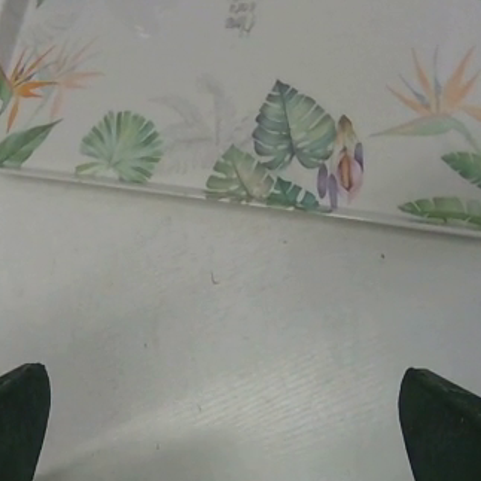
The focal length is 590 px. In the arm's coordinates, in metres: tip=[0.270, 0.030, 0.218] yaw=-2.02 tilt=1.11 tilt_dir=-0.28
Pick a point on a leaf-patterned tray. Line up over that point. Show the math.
Leaf-patterned tray: at (395, 87)
Spot straight below the gripper: (343, 409)
Error right in the picture ~ 0.040 m
Error up in the picture ~ 0.202 m
Picture right, in the arm's axes = (cos(yaw), sin(yaw)) = (cos(-2.02), sin(-2.02)) = (-0.434, -0.901)
Picture up, in the arm's axes = (-sin(yaw), cos(yaw)) = (0.901, -0.434)
Move = error right * picture right + error up * picture up = 0.040 * (-0.434, -0.901) + 0.202 * (0.901, -0.434) = (0.165, -0.124) m
Target = tip + move = (0.270, 0.030) + (0.165, -0.124) = (0.435, -0.094) m
Distance to move = sqrt(0.165**2 + (-0.124)**2) = 0.206 m
Lined up already (within 0.02 m)? 0.206 >= 0.02, so no
